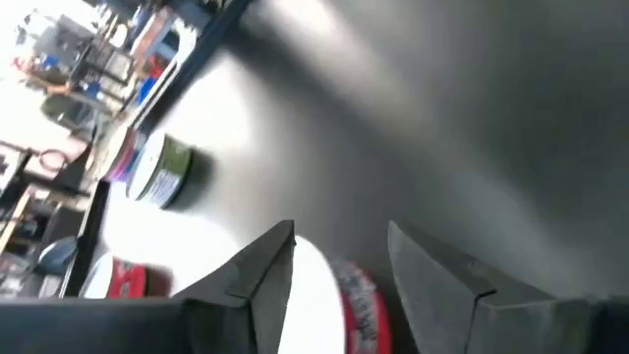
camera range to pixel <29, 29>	356.7 cm.
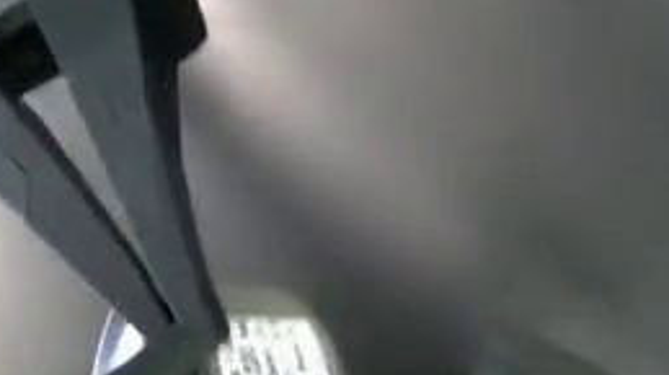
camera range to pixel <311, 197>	27.0 cm.
